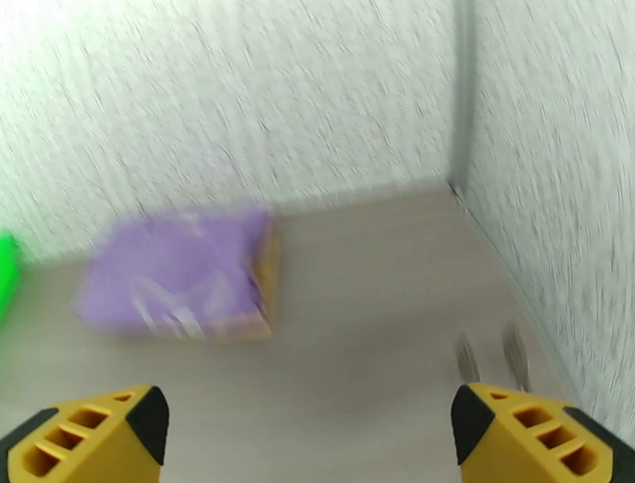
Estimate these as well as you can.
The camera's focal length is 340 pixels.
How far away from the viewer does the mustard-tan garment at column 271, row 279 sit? 41.7 centimeters.
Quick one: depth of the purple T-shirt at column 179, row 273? 36.3 centimeters.
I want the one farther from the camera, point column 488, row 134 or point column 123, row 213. Point column 123, row 213.
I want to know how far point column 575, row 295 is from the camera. 30.3 centimeters.
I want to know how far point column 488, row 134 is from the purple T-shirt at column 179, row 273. 47.5 centimeters.
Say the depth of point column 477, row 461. 7.1 centimeters.
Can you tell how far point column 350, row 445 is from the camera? 25.5 centimeters.
